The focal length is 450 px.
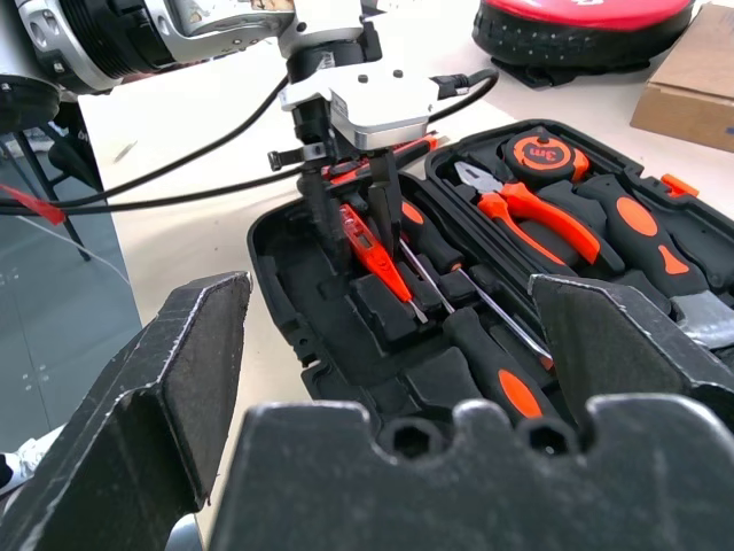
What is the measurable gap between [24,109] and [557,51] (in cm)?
46.0

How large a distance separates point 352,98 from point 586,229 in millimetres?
181

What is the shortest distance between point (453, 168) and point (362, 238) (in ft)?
0.357

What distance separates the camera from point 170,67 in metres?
0.261

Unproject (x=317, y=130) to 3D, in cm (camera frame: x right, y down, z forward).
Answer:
(-2.4, -8.0, 25.4)

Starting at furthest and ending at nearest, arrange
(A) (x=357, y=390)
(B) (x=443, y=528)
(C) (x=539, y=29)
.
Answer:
(C) (x=539, y=29), (A) (x=357, y=390), (B) (x=443, y=528)

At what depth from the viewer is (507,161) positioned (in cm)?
36.0

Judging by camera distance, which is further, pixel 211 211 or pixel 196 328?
pixel 211 211

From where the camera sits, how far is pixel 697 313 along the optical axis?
25.4 cm

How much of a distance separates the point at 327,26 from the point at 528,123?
0.217m

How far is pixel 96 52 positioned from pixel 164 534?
253 millimetres

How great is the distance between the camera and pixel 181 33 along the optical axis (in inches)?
9.11

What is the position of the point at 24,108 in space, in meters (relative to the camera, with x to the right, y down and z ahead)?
(-0.180, -0.089, 0.245)

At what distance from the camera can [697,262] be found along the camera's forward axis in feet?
0.915

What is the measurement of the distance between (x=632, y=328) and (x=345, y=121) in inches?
6.74

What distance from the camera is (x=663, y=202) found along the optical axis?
308 millimetres

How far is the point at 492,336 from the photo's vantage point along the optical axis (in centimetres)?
26.3

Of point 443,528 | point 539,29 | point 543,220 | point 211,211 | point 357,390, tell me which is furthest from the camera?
point 539,29

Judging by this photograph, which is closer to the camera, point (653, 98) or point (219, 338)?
point (219, 338)

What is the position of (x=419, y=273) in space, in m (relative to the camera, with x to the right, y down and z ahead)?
(0.038, 0.000, 0.296)

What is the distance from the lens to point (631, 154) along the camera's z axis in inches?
15.94

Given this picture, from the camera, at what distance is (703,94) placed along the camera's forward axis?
0.383 meters

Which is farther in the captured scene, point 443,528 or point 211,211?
point 211,211
